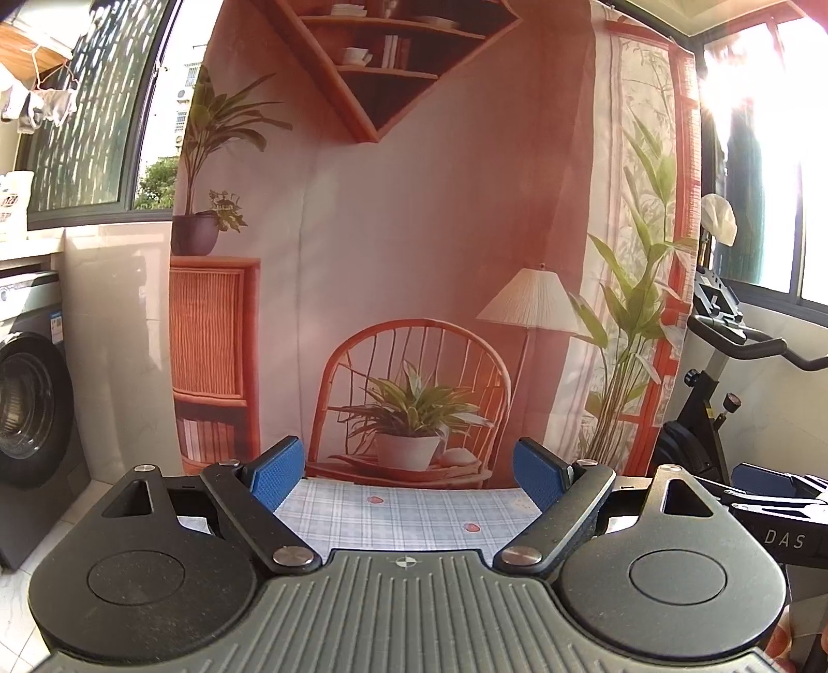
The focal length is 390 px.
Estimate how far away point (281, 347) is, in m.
0.72
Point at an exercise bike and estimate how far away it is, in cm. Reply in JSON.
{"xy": [688, 442], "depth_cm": 86.9}
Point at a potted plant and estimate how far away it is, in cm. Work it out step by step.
Position in the image: (412, 417)
Endpoints: (375, 448), (448, 386)
Size in the image = sqrt((448 - 375)**2 + (448 - 386)**2) = 96 px
Real size ~ 20.3 cm
Depth = focal length * real size / size in the image = 390 * 20.3 / 96 = 82.5 cm
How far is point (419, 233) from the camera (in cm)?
69.8
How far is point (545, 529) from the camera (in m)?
0.07
